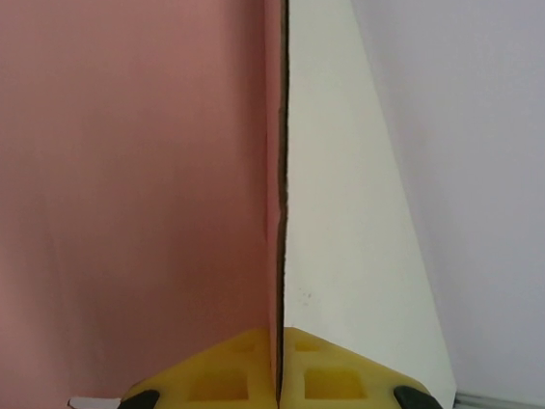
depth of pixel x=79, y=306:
15.8 cm
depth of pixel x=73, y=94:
16.4 cm
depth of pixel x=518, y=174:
42.9 cm
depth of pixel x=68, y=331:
15.4 cm
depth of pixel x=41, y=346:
14.6 cm
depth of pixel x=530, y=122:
40.4 cm
